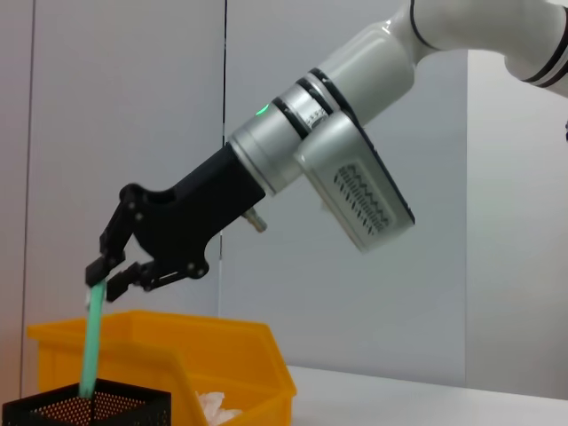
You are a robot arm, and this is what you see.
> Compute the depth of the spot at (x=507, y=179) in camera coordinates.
2.29 m
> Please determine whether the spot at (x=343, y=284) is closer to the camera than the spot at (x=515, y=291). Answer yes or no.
yes
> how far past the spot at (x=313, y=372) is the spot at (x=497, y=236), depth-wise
1.46 m
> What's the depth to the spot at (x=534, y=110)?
2.28 m
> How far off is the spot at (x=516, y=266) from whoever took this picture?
2.26 m
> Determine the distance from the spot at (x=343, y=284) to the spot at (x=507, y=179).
1.70 m
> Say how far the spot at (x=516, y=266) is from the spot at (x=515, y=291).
0.10 m
